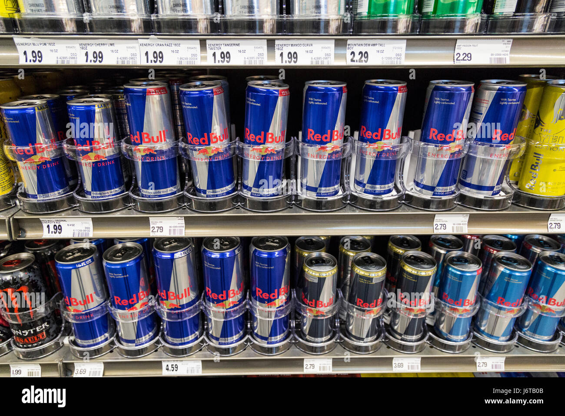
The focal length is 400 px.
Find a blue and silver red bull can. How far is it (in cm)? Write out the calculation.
Location: (323, 136)
Edges: (320, 195), (327, 81)
Size in the image = sqrt((327 - 320)**2 + (195 - 81)**2) = 114 px
True size ~ 13.3 cm
Distance = focal length * true size / size in the image = 400 * 13.3 / 114 = 46.7 cm
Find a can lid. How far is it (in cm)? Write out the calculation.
Location: (75, 253)
Edges: (54, 259), (96, 248)
Size in the image = sqrt((96 - 54)**2 + (259 - 248)**2) = 43 px
True size ~ 5.5 cm
Distance = focal length * true size / size in the image = 400 * 5.5 / 43 = 51.2 cm
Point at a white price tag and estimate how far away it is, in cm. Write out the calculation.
Location: (46, 51)
Edges: (16, 48), (77, 54)
Size in the image = sqrt((77 - 16)**2 + (54 - 48)**2) = 61 px
True size ~ 6.5 cm
Distance = focal length * true size / size in the image = 400 * 6.5 / 61 = 42.6 cm
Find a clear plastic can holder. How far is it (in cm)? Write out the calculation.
Location: (383, 174)
Edges: (369, 210), (383, 143)
Size in the image = sqrt((383 - 369)**2 + (210 - 143)**2) = 68 px
True size ~ 8.3 cm
Distance = focal length * true size / size in the image = 400 * 8.3 / 68 = 48.8 cm
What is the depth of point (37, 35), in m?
0.418
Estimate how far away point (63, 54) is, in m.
0.426
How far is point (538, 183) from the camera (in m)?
0.492
